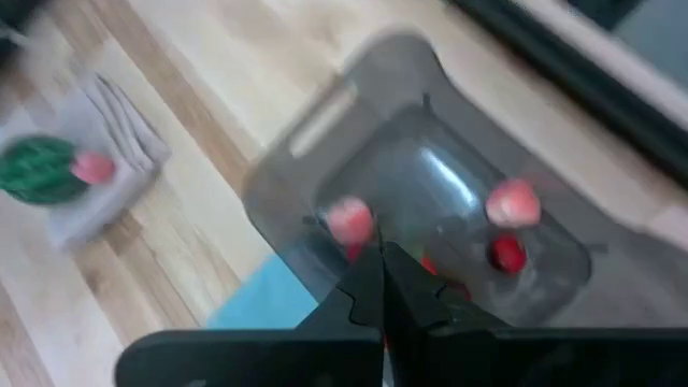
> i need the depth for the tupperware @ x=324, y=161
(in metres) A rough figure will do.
0.28 m
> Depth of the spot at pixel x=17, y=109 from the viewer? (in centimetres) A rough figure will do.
38 cm
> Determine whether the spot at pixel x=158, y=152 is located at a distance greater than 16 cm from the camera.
yep
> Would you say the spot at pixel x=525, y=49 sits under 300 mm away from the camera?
yep
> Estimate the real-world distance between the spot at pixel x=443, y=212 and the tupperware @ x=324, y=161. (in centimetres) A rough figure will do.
10 cm
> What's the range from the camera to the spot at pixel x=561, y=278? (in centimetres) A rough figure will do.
22 cm
